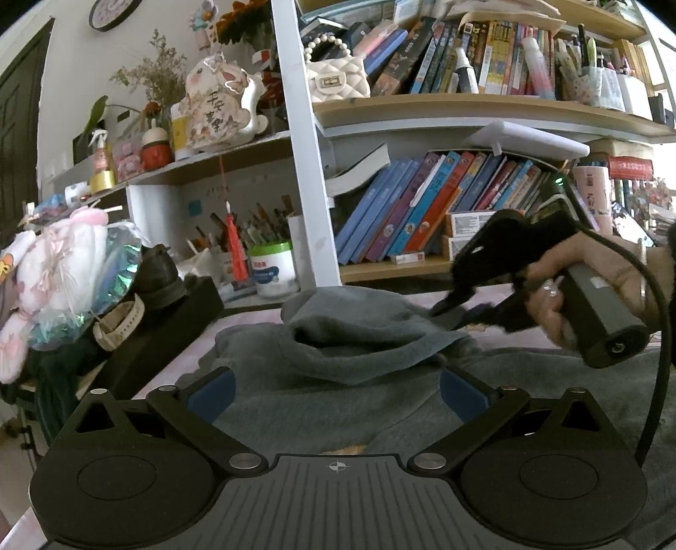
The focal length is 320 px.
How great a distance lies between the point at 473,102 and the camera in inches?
17.15

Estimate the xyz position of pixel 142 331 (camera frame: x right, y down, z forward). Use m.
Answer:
(-0.277, 0.055, 0.380)

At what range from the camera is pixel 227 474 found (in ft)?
0.179

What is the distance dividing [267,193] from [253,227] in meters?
0.150

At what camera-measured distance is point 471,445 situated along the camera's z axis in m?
0.062

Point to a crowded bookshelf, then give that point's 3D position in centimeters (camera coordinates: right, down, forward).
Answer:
[444, 106], at (18.4, -32.4, 46.1)

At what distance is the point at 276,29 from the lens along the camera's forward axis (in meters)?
0.393

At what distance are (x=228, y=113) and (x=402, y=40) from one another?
355 millimetres

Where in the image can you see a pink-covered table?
(255, 315)

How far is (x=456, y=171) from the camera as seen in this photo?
20.86 inches

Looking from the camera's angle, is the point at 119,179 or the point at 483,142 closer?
the point at 483,142

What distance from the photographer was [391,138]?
646 millimetres

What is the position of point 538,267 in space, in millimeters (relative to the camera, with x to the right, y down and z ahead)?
(150, -19, 204)

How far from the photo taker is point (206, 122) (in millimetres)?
451

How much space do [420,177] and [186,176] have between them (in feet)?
1.754

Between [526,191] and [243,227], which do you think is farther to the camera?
[243,227]

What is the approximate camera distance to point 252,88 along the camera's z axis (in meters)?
0.431

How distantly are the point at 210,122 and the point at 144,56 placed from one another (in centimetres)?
39.5

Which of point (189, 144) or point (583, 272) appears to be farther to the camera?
point (189, 144)

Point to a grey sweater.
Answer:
[338, 360]
